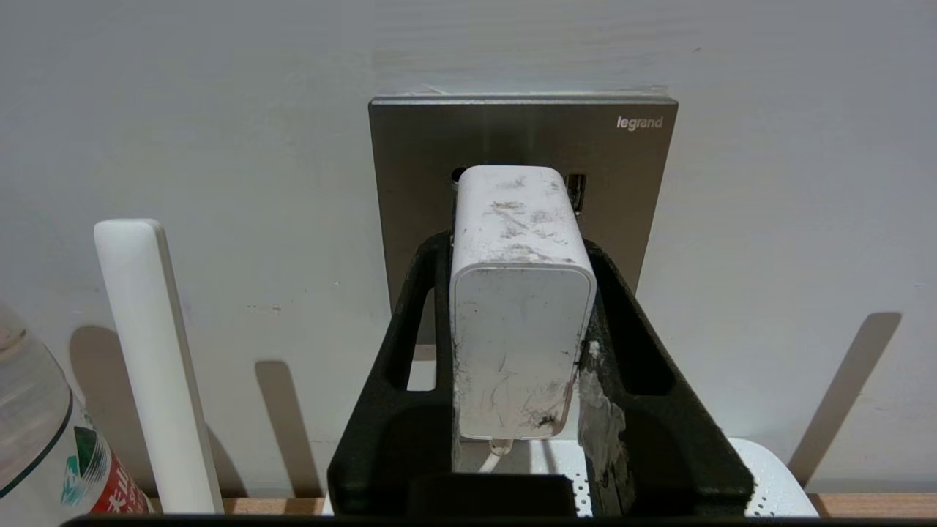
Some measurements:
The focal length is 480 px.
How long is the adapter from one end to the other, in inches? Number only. 2.8
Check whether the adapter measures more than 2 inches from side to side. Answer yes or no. no
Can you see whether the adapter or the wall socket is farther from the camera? wall socket
